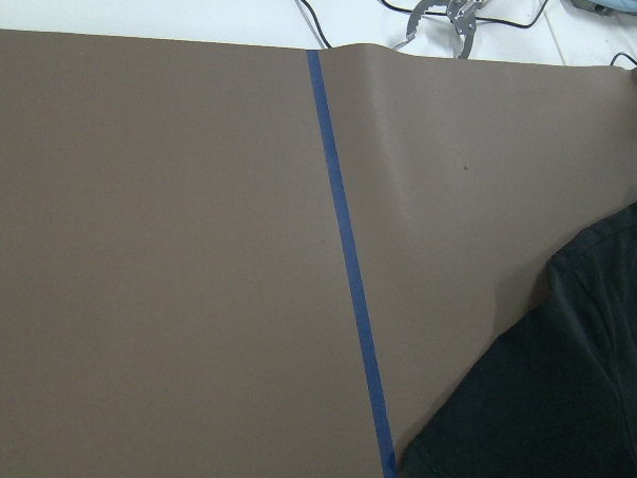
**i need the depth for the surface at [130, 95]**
36.0 cm

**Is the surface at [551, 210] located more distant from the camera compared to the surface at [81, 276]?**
yes

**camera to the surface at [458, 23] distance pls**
60.3 cm

